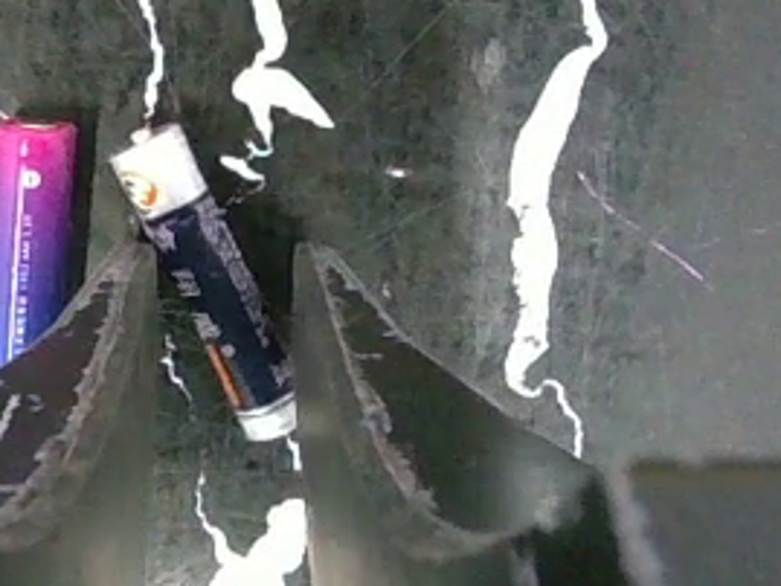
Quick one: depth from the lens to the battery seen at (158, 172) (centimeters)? 14.6
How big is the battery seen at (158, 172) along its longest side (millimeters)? 44
